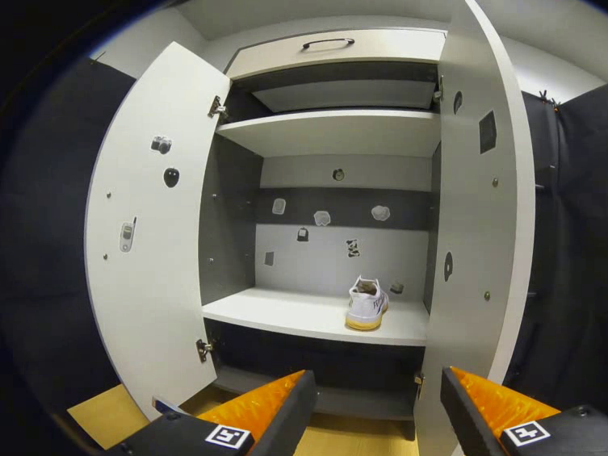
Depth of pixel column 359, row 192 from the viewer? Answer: About 69.9 centimeters
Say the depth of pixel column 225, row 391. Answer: About 59.3 centimeters
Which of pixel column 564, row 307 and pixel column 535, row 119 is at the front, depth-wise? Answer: Pixel column 564, row 307
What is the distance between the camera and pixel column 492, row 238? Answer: About 16.3 centimeters
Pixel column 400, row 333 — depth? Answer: About 39.7 centimeters
